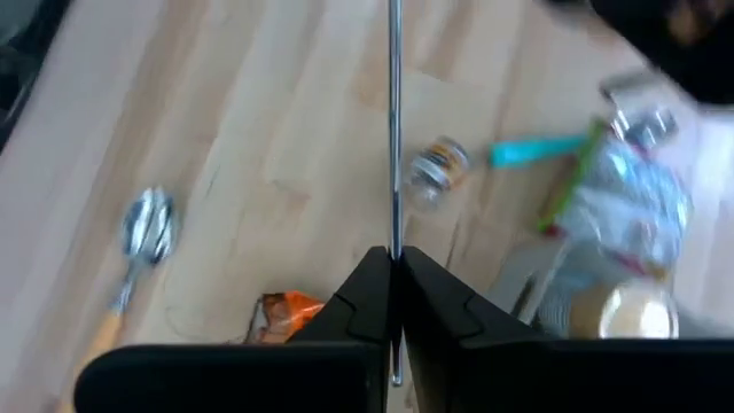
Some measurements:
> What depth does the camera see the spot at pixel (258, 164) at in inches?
12.1 in
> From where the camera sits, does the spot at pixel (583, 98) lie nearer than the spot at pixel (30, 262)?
no
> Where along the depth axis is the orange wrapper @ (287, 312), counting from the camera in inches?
10.6 in
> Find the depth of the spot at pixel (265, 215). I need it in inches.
12.0 in
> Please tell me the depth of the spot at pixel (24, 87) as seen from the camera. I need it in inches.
10.9 in
